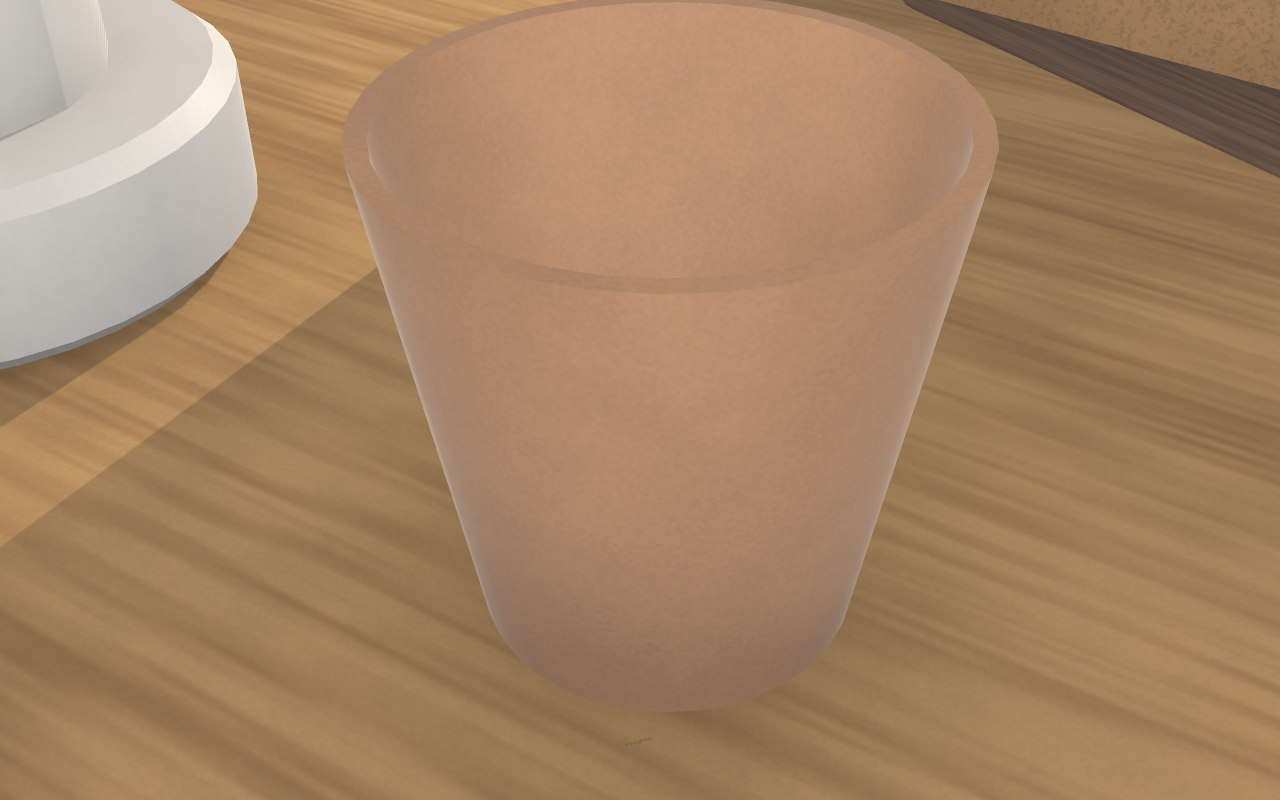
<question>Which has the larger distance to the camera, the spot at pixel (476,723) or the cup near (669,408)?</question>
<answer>The spot at pixel (476,723).</answer>
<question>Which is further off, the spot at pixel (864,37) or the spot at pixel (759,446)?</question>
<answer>The spot at pixel (864,37).</answer>
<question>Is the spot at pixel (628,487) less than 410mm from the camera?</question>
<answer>Yep.</answer>
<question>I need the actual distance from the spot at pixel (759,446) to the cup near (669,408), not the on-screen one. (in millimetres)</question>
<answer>13mm.</answer>
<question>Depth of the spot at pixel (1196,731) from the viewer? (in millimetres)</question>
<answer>206mm.</answer>
